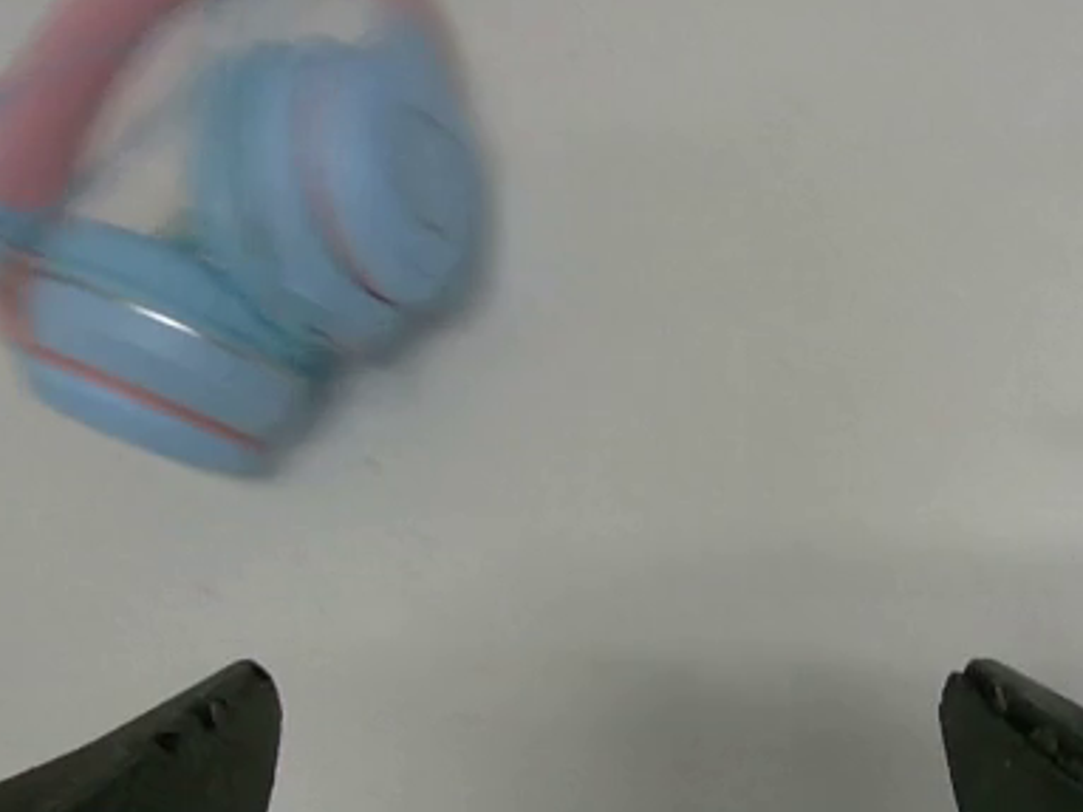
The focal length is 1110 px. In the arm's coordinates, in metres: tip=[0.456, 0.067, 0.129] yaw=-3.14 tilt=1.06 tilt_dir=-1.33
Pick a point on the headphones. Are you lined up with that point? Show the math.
Headphones: pixel (199, 349)
Spot straight below the gripper: (819, 701)
Error right in the image ≈ -0.150 m
Error up in the image ≈ 0.094 m
Image right, in the arm's axes = (cos(yaw), sin(yaw)) = (cos(-3.14), sin(-3.14)) = (-1.000, -0.002)
Image up, in the arm's axes = (-sin(yaw), cos(yaw)) = (0.002, -1.000)
Move = error right × image right + error up × image up = -0.150 × (-1.000, -0.002) + 0.094 × (0.002, -1.000) = (0.150, -0.094) m
Goal = tip + move = (0.456, 0.067) + (0.150, -0.094) = (0.606, -0.027) m
Length of the move = √(0.150² + (-0.094)²) = 0.177 m
Lined up (within 0.02 m)? 0.177 ≥ 0.02, so no
